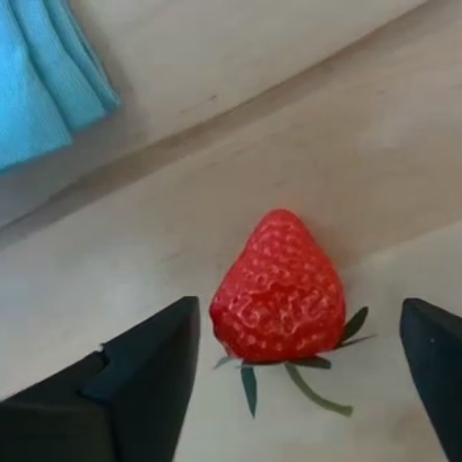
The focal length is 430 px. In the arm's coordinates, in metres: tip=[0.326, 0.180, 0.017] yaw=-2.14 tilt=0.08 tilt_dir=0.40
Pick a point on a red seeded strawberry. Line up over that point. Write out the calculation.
Red seeded strawberry: at (279, 290)
Spot straight below the gripper: (302, 316)
Offset right in the picture ≈ -0.006 m
Offset up in the picture ≈ 0.013 m
Picture right, in the arm's axes = (cos(yaw), sin(yaw)) = (cos(-2.14), sin(-2.14)) = (-0.539, -0.842)
Picture up, in the arm's axes = (-sin(yaw), cos(yaw)) = (0.842, -0.539)
Move = offset right × picture right + offset up × picture up = -0.006 × (-0.539, -0.842) + 0.013 × (0.842, -0.539) = (0.014, -0.002) m
Goal = tip + move = (0.326, 0.180) + (0.014, -0.002) = (0.340, 0.178) m
Distance to move = √(0.014² + (-0.002)²) = 0.014 m
Lined up already (within 0.02 m)? 0.014 < 0.02, so yes
